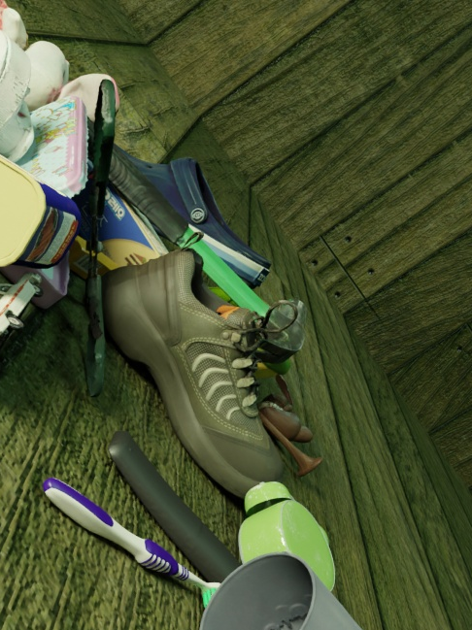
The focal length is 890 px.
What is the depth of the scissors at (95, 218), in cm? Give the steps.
Edges: (105, 80), (91, 396)
True span across the view: about 22.9 cm
Span in pixels = sqrt((105 - 91)^2 + (396 - 80)^2) = 316 px
Depth = focal length * true span / span in pixels = 890 * 22.9 / 316 = 64.5 cm
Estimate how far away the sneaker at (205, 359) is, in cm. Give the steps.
Edges: (135, 264), (281, 478)
True span across the view: about 22.2 cm
Span in pixels = sqrt((281 - 135)^2 + (478 - 264)^2) = 259 px
Depth = focal length * true span / span in pixels = 890 * 22.2 / 259 = 76.3 cm
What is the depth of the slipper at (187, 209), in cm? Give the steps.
Edges: (116, 146), (257, 287)
True span across the view: about 22.4 cm
Span in pixels = sqrt((257 - 116)^2 + (287 - 146)^2) = 199 px
Depth = focal length * true span / span in pixels = 890 * 22.4 / 199 = 100.2 cm
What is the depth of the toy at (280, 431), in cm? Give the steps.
Edges: (266, 397), (316, 468)
True span across the view: about 9.9 cm
Span in pixels = sqrt((316 - 266)^2 + (468 - 397)^2) = 87 px
Depth = focal length * true span / span in pixels = 890 * 9.9 / 87 = 101.3 cm
